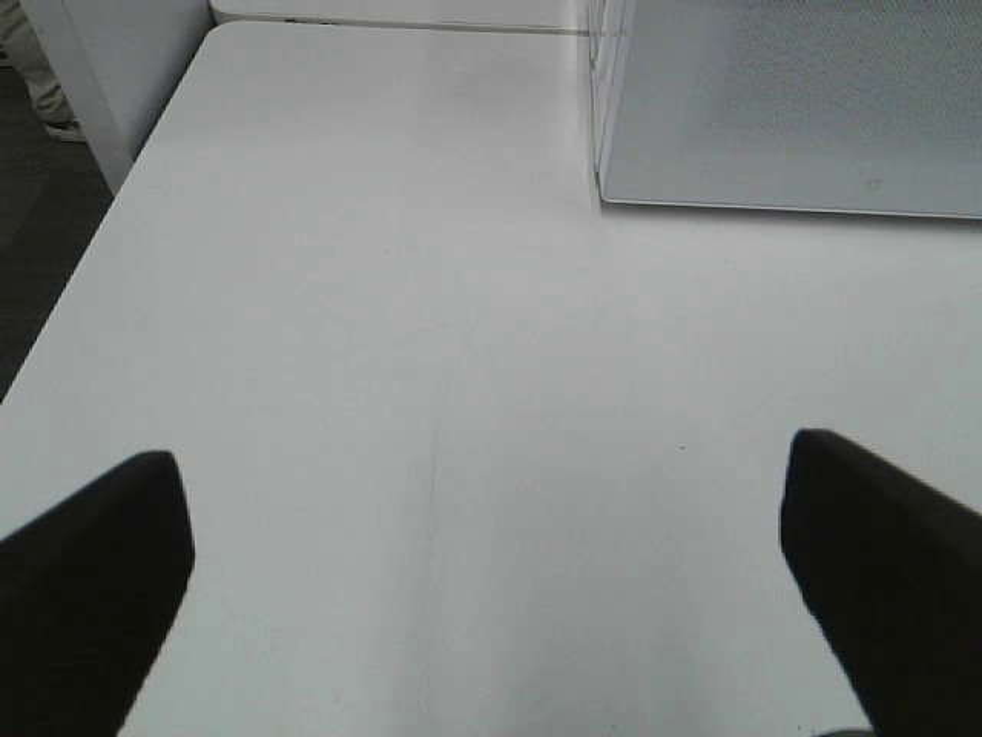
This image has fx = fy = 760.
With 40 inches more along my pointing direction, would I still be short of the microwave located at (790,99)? no
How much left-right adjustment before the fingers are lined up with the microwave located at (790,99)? 187 millimeters to the right
